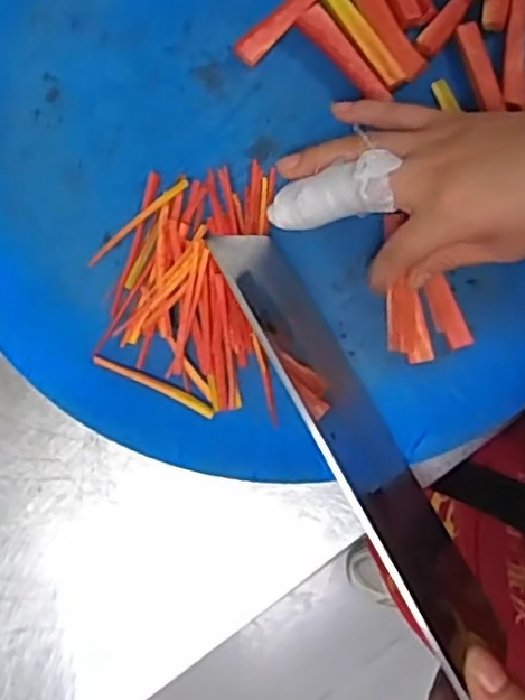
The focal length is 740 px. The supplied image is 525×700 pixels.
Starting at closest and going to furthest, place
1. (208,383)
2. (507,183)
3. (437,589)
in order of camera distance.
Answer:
1. (507,183)
2. (208,383)
3. (437,589)

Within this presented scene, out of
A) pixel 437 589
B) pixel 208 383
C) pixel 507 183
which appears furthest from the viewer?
pixel 437 589

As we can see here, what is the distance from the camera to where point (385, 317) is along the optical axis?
404 millimetres

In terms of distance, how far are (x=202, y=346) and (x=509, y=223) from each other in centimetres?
16.9

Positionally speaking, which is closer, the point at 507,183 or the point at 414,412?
the point at 507,183

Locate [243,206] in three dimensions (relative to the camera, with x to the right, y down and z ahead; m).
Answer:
(-0.011, -0.080, 0.410)

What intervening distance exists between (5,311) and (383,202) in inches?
8.43

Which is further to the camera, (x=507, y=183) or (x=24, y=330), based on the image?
(x=24, y=330)

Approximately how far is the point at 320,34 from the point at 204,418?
0.736 ft

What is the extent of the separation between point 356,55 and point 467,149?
0.109 metres

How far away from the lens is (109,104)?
0.421m

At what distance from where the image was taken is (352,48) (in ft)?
1.320

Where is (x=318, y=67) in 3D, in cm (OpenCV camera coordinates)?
(3.2, -16.1, 40.9)

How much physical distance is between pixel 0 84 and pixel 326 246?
0.216 metres

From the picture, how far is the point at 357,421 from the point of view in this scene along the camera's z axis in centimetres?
40.2

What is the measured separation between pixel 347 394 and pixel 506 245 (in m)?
0.114

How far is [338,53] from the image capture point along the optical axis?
1.326ft

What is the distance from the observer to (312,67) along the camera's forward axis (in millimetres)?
410

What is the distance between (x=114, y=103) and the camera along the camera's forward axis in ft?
1.382

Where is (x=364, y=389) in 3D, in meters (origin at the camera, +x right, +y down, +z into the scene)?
(0.054, 0.020, 0.402)

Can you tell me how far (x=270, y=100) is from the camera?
0.415 meters

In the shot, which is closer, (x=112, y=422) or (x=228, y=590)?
(x=112, y=422)

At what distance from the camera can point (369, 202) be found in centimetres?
35.6
